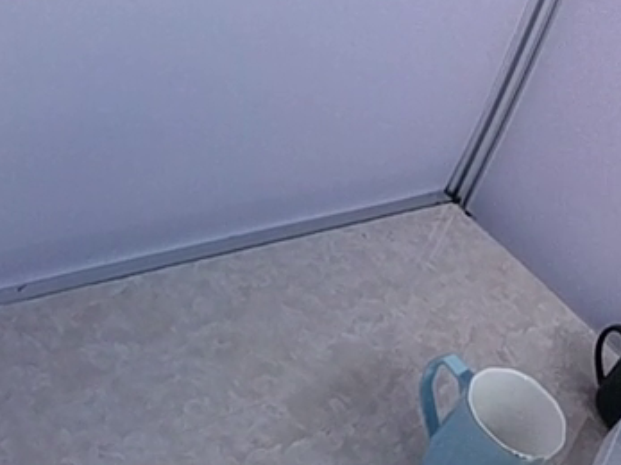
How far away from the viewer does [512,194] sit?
0.90 metres

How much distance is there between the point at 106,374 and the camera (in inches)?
18.61

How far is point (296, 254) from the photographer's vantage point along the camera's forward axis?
0.68 meters

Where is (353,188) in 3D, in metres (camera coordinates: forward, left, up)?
(0.790, -0.054, 0.055)

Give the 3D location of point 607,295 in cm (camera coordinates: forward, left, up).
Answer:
(80.5, -41.0, -8.2)

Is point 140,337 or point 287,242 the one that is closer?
point 140,337

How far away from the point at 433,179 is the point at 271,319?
42.0cm

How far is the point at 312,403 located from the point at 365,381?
0.06 metres

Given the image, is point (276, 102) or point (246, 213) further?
point (246, 213)

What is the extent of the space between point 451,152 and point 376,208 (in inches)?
6.07

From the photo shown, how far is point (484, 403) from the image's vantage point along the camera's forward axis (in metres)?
0.46

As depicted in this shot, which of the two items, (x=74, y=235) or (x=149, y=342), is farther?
(x=74, y=235)

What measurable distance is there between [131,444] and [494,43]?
2.154 feet

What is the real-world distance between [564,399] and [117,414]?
1.486 feet

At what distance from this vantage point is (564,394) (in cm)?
62.6

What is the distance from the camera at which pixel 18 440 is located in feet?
1.30

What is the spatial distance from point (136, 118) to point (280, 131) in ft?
0.56

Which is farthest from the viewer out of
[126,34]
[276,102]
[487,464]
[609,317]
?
[609,317]

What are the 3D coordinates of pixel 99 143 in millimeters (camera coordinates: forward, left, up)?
(505, 175, 75)

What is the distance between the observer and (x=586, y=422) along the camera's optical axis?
0.60m

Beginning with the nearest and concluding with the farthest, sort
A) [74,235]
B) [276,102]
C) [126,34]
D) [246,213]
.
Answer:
[126,34] < [74,235] < [276,102] < [246,213]

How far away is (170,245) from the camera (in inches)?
25.13

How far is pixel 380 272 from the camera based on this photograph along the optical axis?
69.6cm
